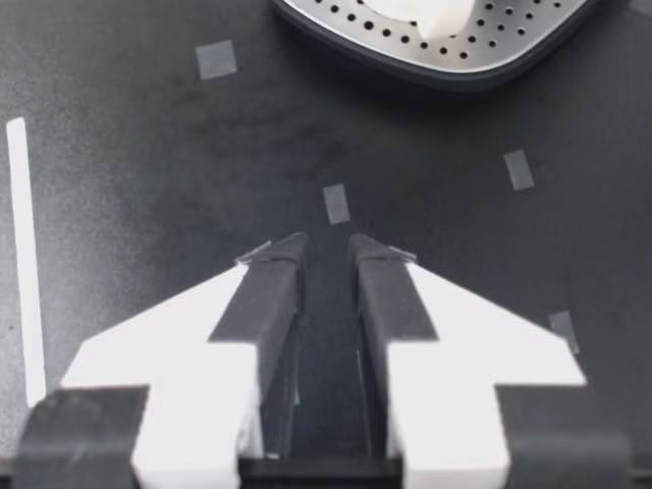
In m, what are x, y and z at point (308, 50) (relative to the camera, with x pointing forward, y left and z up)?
(0.333, 0.008, 0.105)

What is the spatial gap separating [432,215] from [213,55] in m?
0.14

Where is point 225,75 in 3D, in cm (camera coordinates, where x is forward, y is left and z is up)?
(33.3, 5.0, 9.1)

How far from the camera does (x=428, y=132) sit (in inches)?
12.61

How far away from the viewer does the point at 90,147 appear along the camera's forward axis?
1.078 feet

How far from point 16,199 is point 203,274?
104 mm

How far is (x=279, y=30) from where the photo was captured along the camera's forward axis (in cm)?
33.6

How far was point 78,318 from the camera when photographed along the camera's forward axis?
12.19 inches

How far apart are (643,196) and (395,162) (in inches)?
4.64

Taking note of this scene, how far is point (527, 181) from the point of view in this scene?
31.2 centimetres

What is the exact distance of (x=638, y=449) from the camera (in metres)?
0.28

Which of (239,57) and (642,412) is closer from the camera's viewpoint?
(642,412)

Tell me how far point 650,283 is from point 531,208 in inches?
2.50

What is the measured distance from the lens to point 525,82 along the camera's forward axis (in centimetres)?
32.3

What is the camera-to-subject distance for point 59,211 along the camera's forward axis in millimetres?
322

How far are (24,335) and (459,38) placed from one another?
246mm

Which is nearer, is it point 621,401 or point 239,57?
point 621,401

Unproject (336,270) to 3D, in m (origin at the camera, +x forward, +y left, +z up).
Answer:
(0.308, -0.007, -0.008)

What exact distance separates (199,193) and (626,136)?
21.0 centimetres

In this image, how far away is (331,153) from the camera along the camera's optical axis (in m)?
0.32
